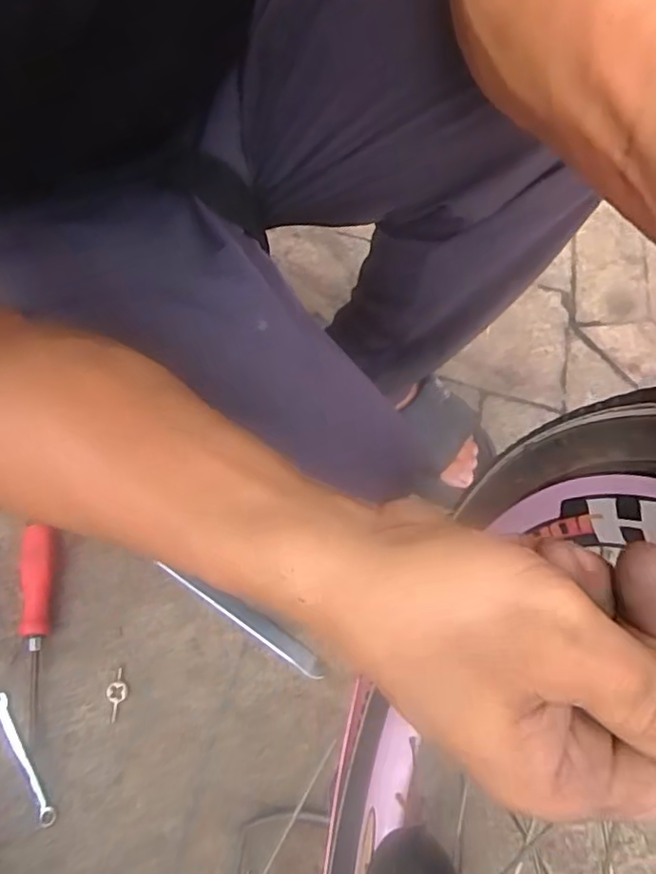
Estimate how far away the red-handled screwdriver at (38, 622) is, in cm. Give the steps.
Opposite edges: (33, 525), (33, 745)
Physical size across the view ≈ 20.1 cm
Size in pixels = 745 − 525 = 220 px
Focal length ≈ 590 px
Distance from the camera = focal length × physical size ÷ size in pixels = 590 × 20.1 ÷ 220 = 53.9 cm
